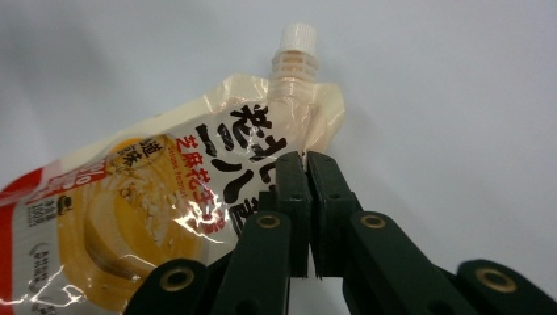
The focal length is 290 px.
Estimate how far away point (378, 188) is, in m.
0.128
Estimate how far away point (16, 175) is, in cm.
13.4
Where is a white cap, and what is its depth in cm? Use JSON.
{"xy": [297, 36], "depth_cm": 11.9}
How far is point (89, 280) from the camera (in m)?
0.097
